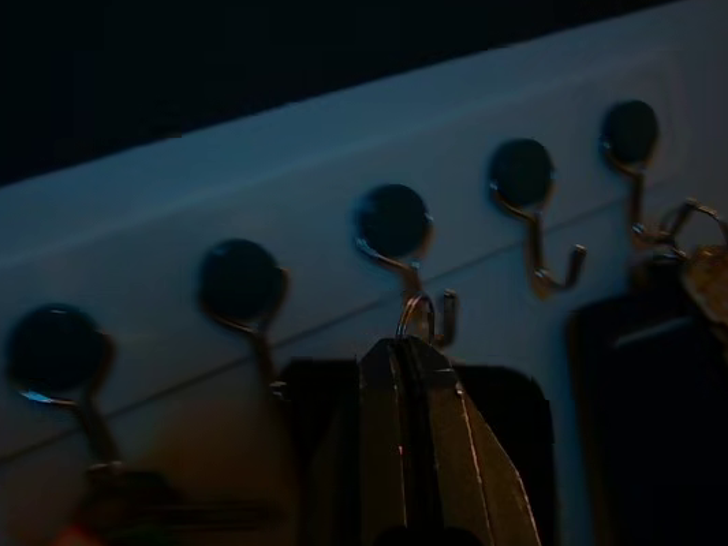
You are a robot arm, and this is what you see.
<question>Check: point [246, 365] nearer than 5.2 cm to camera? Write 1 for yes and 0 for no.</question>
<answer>0</answer>
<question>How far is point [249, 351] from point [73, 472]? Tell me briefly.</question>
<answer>It comes to 4.5 cm.</answer>
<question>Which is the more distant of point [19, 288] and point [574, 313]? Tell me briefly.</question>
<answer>It would be point [574, 313].</answer>
